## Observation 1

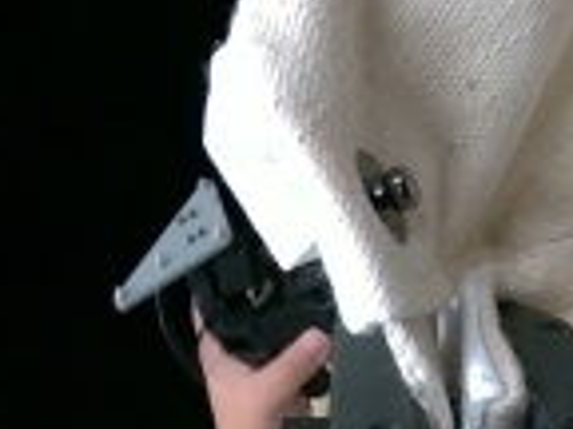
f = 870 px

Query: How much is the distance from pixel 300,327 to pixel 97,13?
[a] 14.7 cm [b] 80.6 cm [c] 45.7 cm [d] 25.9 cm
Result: b
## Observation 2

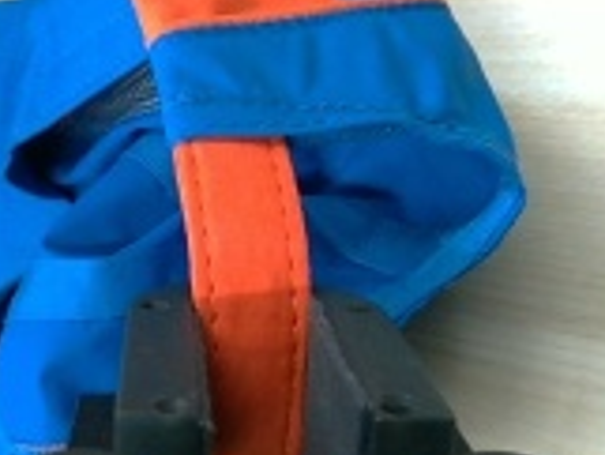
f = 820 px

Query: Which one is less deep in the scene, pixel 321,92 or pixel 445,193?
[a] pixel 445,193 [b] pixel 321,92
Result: b
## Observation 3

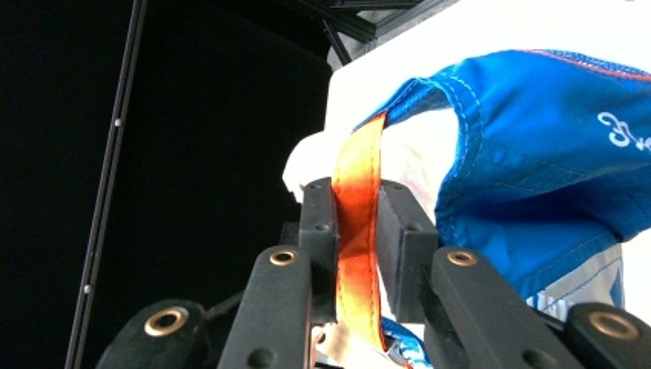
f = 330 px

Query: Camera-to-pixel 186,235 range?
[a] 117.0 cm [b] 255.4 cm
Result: a
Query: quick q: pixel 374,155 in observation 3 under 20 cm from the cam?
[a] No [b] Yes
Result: b
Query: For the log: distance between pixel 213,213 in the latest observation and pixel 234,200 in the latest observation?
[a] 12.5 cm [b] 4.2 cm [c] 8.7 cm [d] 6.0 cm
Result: c
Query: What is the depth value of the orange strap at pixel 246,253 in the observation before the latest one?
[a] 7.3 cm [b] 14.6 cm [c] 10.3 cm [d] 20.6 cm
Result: c
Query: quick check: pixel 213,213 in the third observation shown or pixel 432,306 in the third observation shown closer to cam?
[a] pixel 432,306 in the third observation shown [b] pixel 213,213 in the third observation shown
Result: a
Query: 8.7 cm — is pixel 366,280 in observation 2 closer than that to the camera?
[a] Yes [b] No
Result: b
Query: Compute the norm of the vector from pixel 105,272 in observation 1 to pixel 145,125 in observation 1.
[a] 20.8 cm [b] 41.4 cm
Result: a
